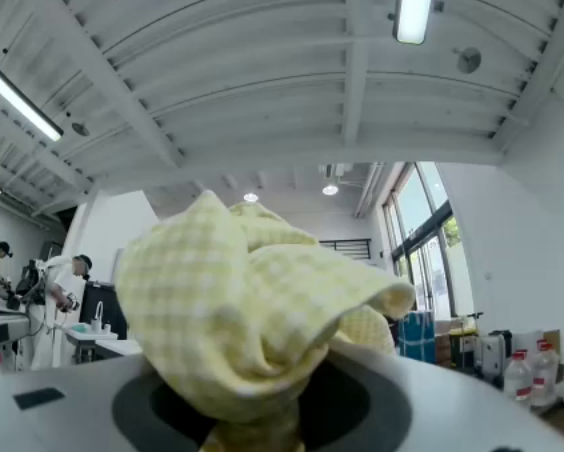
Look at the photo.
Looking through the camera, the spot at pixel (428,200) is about 13.7 feet away.
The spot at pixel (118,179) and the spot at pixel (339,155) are 10.1 feet apart.
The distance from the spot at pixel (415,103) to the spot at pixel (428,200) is 10.8 feet.
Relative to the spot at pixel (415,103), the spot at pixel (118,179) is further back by 2.5 feet.
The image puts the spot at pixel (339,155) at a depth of 6.7 feet.
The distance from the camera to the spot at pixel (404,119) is 6.1 feet.
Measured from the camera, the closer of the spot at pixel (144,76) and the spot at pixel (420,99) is the spot at pixel (144,76).
